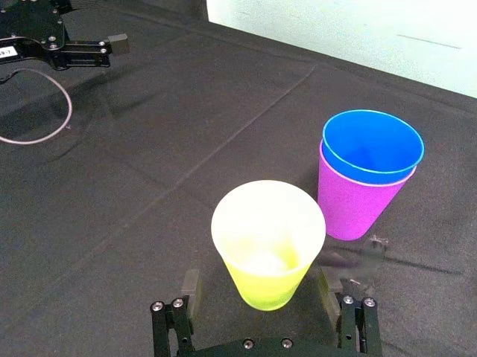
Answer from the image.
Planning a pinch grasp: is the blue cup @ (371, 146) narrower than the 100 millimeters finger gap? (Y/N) Y
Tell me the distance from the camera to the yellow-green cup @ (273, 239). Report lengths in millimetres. 213
